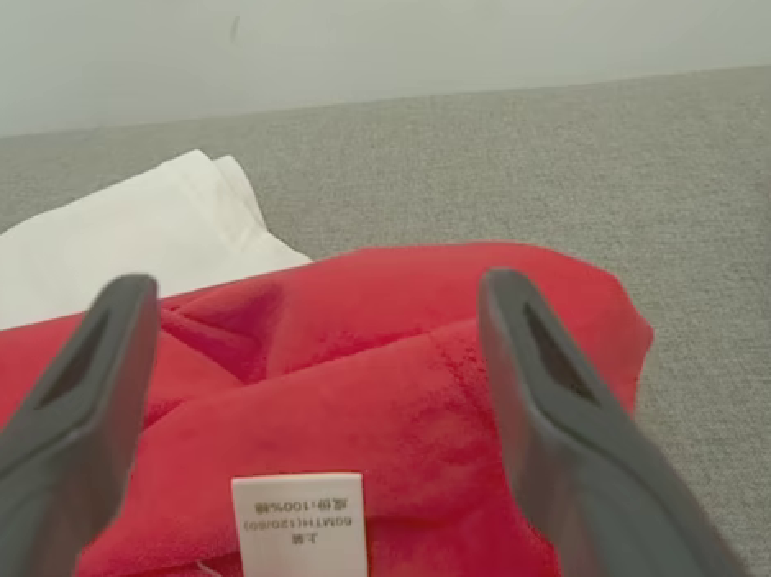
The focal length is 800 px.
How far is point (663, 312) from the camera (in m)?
0.263
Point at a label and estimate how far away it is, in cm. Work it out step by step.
Location: (297, 510)
Opposite edges: (238, 540), (364, 533)
Span in pixels = √((364 - 238)² + (540 - 533)²) = 126 px
Actual span ≈ 2.6 cm
Distance from the camera = focal length · actual span / span in pixels = 800 · 2.6 / 126 = 16.5 cm
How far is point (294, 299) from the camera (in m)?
0.200
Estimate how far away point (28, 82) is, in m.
0.606
